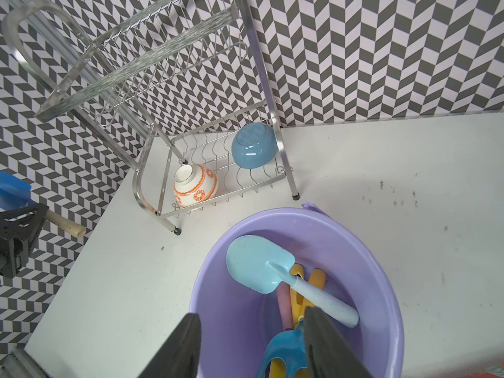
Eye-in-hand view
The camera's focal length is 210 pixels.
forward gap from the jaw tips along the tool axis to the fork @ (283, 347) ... 9.0 cm.
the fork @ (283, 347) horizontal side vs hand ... Right.
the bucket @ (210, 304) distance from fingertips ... 18.3 cm.
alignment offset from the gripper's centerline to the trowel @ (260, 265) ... Right by 2.7 cm, down by 12.0 cm.
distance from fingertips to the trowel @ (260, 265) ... 20.3 cm.
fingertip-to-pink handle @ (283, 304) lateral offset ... Right by 6.6 cm.
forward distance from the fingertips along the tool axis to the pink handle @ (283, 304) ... 16.3 cm.
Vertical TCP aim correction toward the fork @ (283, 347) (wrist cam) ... Down.
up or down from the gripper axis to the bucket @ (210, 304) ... Down.
